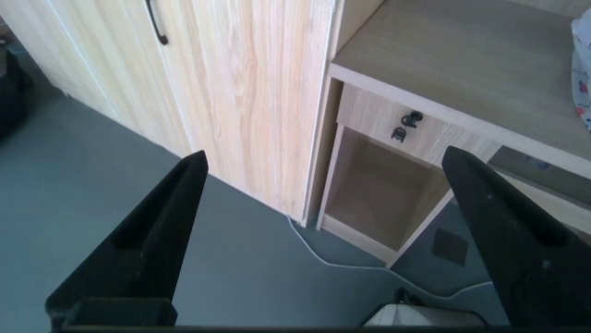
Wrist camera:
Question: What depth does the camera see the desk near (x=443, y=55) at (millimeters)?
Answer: Approx. 560 millimeters.

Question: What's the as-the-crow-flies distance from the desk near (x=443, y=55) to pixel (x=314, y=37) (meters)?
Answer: Approx. 0.251 meters.

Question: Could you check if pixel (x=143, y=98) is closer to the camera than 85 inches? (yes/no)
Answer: Yes.

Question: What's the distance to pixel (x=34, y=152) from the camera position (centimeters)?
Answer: Approx. 118.0 centimeters.

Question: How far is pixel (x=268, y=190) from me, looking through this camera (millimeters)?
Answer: Approx. 915 millimeters.

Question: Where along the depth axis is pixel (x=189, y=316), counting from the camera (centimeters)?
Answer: Approx. 85.8 centimeters.

